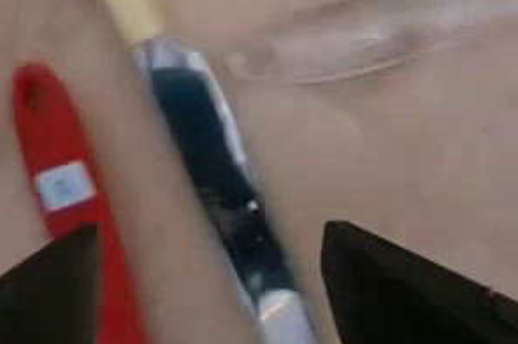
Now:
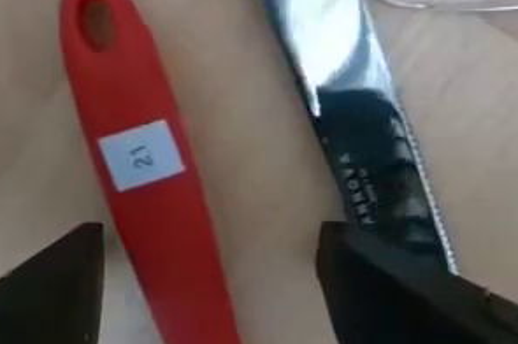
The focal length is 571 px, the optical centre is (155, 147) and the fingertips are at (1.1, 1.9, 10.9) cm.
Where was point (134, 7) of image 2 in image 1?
[61, 85]
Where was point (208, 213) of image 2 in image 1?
[114, 226]
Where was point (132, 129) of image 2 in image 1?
[59, 167]
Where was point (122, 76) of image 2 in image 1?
[51, 131]
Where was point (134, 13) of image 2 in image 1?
[60, 88]
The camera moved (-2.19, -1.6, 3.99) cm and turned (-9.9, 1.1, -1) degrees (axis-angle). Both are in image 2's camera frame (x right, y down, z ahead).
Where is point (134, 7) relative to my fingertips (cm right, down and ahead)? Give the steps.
Match in image 1: (61, 85)
Lens distortion: small
Corrected for the turn = (61, 85) rotated by (9.9, -1.1, 1) degrees = (48, -20)
Disparity in x = 48 - 134 = -86 px
Pixels from centre = 48 - 155 = -107 px
Depth = (focal length * move right - pixels from centre * move ahead) / disparity = (571 * (-2.19) - (-107) * 3.99) / (-86) = (-1250.49 - (-426.93)) / (-86) = -823.56 / (-86) = 9.6 cm
Right of the camera = (x - centre x) * depth / focal length = (134 - 155) * 9.6 / 571 = -0.4 cm
Down from the camera = (y - centre y) * depth / focal length = (7 - 147) * 9.6 / 571 = -2.4 cm
Offset = (right, down, depth) - fingertips = (-0.4, -2.4, 9.6) - (1.1, 1.9, 10.9) = (-1.5, -4.3, -1.3) cm
Between the fingers? no
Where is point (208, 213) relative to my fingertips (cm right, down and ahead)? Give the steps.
Match in image 1: (114, 226)
Lens distortion: small
Corrected for the turn = (114, 226) rotated by (9.9, -1.1, 1) degrees = (103, 126)
Disparity in x = 103 - 208 = -105 px
Pixels from centre = 103 - 155 = -52 px
Depth = (focal length * move right - pixels from centre * move ahead) / disparity = (571 * (-2.19) - (-52) * 3.99) / (-105) = (-1250.49 - (-207.48)) / (-105) = -1043.01 / (-105) = 9.9 cm
Right of the camera = (x - centre x) * depth / focal length = (208 - 155) * 9.9 / 571 = 0.9 cm
Down from the camera = (y - centre y) * depth / focal length = (213 - 147) * 9.9 / 571 = 1.1 cm
Offset = (right, down, depth) - fingertips = (0.9, 1.1, 9.9) - (1.1, 1.9, 10.9) = (-0.2, -0.8, -1.0) cm
Between the fingers? maybe
